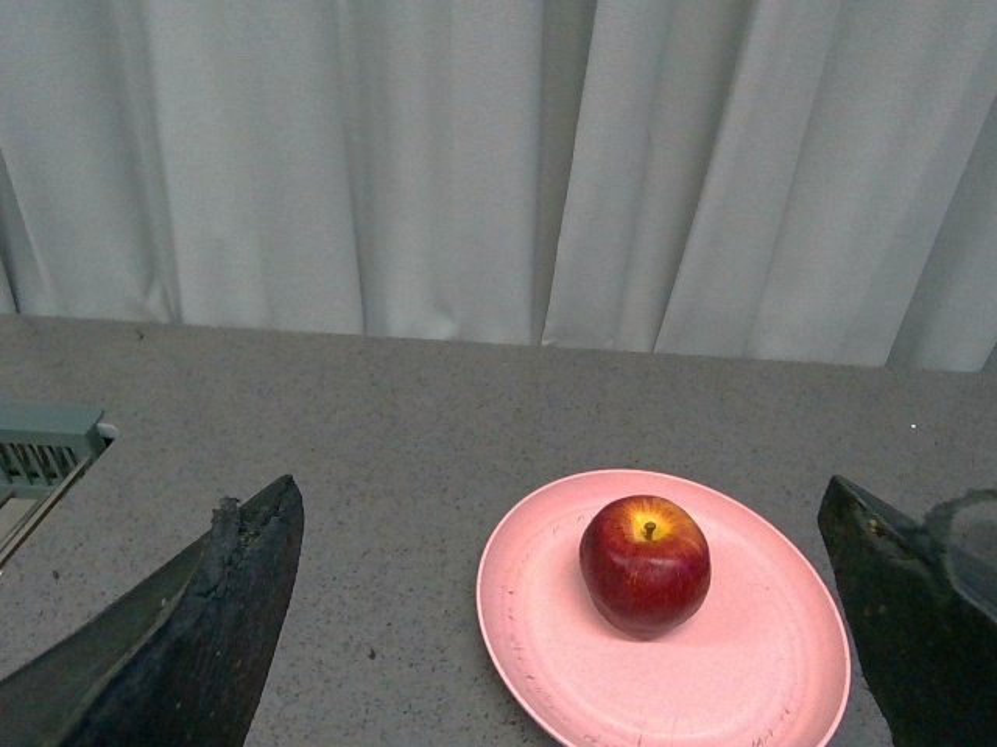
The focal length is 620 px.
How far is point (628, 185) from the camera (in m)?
0.593
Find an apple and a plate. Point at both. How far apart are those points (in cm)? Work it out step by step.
Apple: at (642, 551), depth ≈ 35.8 cm
Plate: at (753, 673), depth ≈ 37.2 cm
Offset across the image ≈ 10.5 cm
Depth offset = 37.2 - 35.8 = 1.4 cm
Distance = √(offset across the image² + depth offset²) = √(10.5² + 1.4²) = 10.6 cm
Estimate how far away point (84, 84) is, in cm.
56.9
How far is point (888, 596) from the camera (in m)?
0.083
